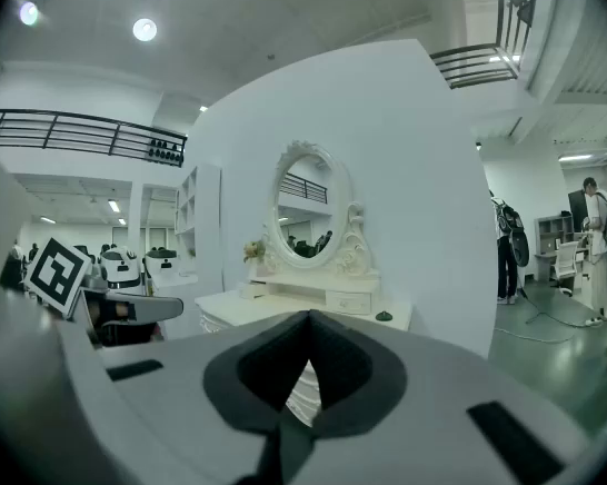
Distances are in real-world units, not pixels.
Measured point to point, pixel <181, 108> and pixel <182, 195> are 336.9 cm apart.
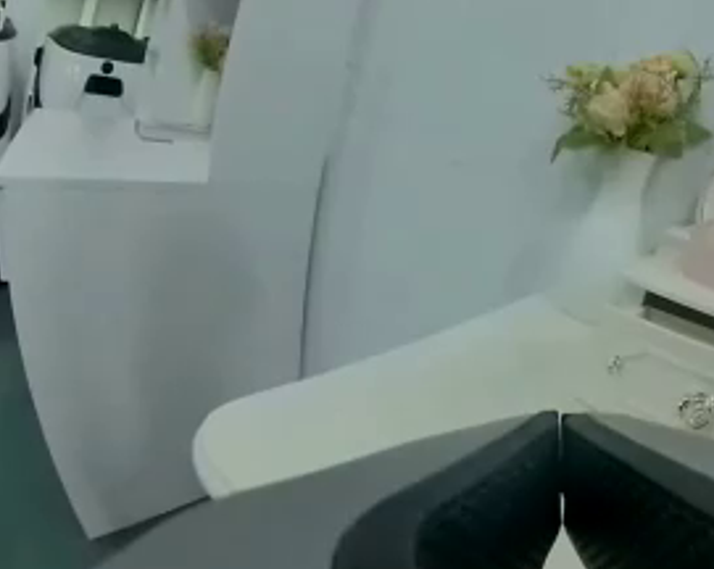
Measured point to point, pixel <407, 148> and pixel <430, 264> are 21.3 cm apart.
